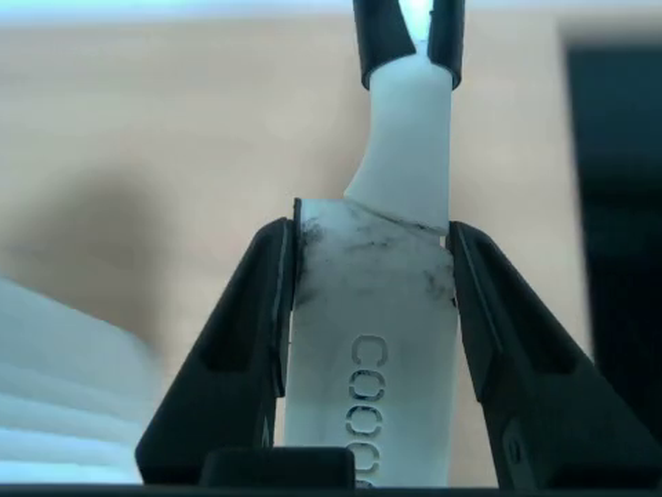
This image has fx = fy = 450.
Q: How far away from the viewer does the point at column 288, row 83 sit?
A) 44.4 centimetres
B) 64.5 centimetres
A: A
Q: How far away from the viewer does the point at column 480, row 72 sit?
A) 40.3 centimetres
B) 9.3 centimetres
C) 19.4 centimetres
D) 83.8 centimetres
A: A
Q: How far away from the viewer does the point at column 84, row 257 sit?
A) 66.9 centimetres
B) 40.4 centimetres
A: B
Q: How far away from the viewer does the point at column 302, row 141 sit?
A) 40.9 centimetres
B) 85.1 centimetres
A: A
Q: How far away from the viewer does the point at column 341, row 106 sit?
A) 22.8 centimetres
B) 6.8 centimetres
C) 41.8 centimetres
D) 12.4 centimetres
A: C
